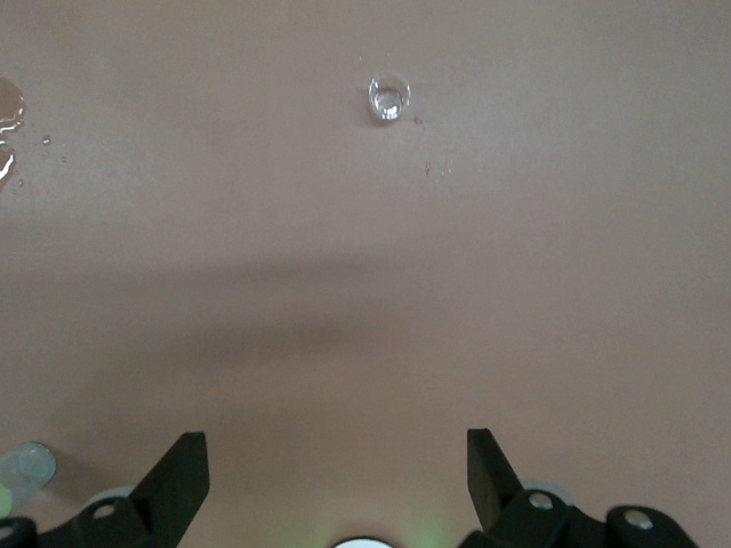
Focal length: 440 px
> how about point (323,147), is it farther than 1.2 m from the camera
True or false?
False
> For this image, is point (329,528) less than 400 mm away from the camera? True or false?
False
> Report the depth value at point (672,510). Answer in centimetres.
66.2 cm
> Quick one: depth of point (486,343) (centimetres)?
62.4 cm
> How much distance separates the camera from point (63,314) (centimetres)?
64.2 cm
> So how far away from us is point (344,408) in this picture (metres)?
0.652 m
